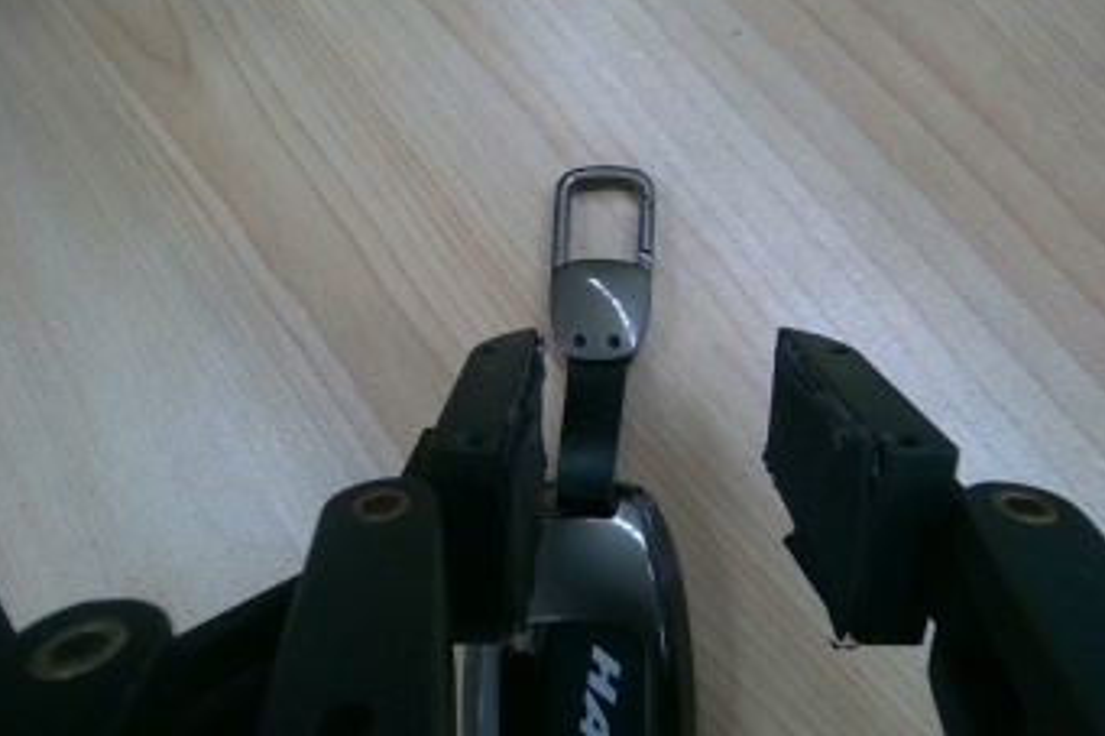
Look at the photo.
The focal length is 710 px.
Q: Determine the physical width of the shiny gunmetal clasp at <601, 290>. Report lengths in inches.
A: 0.8 inches or so.
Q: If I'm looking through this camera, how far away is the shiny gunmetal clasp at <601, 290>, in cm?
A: Looks like 14.1 centimetres.
